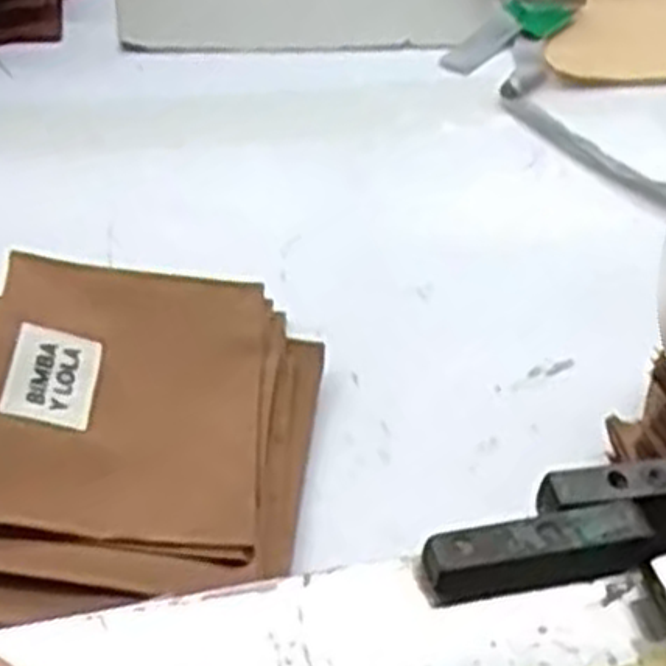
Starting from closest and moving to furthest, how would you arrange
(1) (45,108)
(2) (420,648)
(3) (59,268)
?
(2) (420,648) → (3) (59,268) → (1) (45,108)

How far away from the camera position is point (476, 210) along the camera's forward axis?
72.0 cm

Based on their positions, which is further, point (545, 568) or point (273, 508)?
point (273, 508)

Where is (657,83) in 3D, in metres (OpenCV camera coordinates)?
(0.254, -0.195, 0.858)

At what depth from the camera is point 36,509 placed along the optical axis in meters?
0.50

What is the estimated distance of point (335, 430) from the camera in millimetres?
582

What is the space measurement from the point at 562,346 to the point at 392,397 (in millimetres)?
110

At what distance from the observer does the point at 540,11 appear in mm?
896

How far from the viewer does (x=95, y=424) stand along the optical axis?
1.770ft

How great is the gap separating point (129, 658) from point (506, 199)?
454 millimetres

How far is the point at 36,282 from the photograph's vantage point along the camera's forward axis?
0.59 metres

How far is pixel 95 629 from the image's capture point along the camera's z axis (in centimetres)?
36.2

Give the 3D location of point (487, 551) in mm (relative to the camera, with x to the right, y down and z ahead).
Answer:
(52, 73, 383)

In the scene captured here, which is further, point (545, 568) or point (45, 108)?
point (45, 108)

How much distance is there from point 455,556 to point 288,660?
2.55 inches

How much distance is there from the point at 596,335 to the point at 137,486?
28.7 centimetres

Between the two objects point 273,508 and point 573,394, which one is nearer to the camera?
point 273,508

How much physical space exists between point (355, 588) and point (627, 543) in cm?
9.6

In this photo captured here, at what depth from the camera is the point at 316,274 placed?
2.223ft

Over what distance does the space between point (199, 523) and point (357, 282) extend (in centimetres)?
21.5

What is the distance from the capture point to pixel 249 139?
29.17 inches

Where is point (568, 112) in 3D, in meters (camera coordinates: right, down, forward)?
(0.174, -0.163, 0.812)

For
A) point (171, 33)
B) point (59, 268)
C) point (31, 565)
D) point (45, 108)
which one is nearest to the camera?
point (31, 565)
